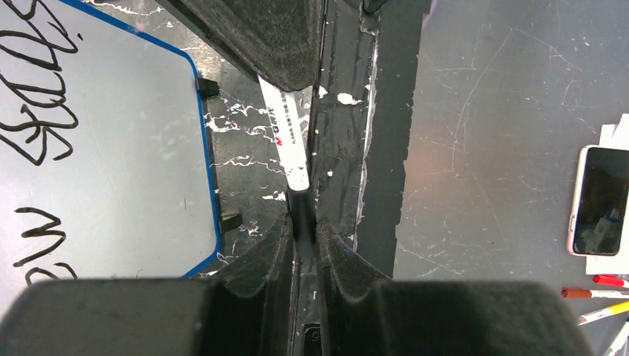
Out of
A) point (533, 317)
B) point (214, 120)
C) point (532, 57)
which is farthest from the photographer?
point (532, 57)

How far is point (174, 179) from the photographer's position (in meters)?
0.284

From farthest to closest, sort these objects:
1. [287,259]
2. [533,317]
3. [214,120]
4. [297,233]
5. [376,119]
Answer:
[376,119] > [214,120] > [297,233] > [287,259] > [533,317]

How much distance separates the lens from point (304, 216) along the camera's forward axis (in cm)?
13.3

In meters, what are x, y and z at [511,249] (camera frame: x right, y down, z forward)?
(0.280, 0.094, 0.439)

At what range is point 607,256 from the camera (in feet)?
1.511

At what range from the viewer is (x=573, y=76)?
17.01 inches

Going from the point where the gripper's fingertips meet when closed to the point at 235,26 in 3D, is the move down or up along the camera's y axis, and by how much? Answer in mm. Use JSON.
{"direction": "up", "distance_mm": 56}

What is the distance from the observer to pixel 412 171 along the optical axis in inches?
15.84

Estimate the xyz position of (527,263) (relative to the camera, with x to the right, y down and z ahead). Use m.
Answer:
(0.307, 0.116, 0.445)

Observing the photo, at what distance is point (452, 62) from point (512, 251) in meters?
0.268

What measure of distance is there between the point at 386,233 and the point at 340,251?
321 mm

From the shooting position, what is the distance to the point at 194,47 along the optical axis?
0.351 m

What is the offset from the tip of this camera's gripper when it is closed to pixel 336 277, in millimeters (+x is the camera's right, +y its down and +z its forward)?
(9, 5, -74)

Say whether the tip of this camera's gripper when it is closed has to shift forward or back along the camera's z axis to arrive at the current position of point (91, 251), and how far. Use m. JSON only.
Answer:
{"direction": "forward", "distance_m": 0.045}

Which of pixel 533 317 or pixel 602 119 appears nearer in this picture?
pixel 533 317

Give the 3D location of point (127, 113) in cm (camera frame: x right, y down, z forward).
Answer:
(-13.2, -5.0, 23.3)

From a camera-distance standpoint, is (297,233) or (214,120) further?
(214,120)

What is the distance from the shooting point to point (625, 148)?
448 mm

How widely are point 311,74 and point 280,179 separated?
27.9 centimetres

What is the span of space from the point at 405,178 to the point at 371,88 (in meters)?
0.118

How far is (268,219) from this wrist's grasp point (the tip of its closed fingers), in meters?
0.234

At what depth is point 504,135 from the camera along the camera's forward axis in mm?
421

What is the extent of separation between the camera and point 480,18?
402 mm

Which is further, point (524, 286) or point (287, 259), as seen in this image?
point (287, 259)

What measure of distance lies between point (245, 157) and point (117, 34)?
0.174 meters

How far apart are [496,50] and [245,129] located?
33.7cm
